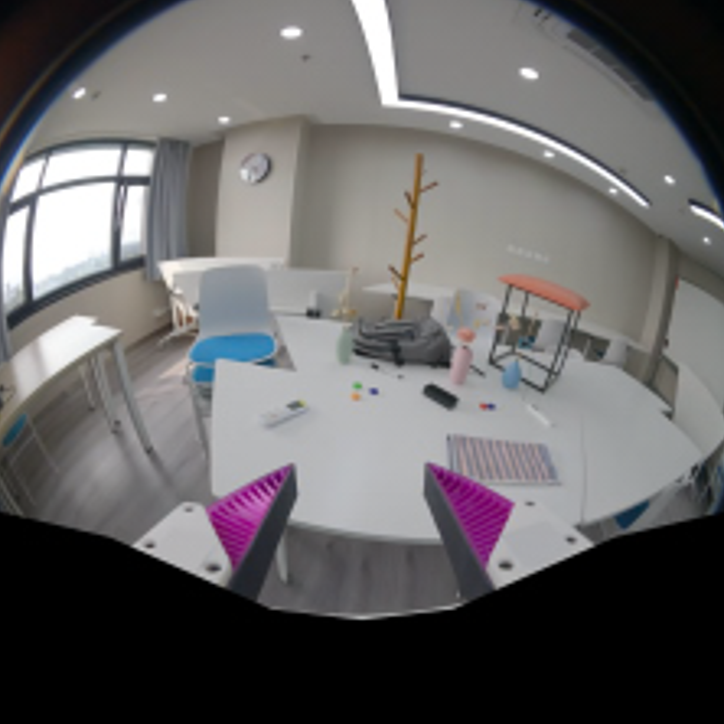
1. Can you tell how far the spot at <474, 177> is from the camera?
Somewhere near 2.495 metres.
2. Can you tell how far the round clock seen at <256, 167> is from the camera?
Somewhere near 2.319 metres.
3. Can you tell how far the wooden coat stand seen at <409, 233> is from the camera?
Somewhere near 1.562 metres.
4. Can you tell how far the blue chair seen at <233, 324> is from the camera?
Somewhere near 1.485 metres.
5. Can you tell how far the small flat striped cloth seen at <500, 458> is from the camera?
Somewhere near 0.719 metres.
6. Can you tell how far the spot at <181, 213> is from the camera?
Somewhere near 2.604 metres.
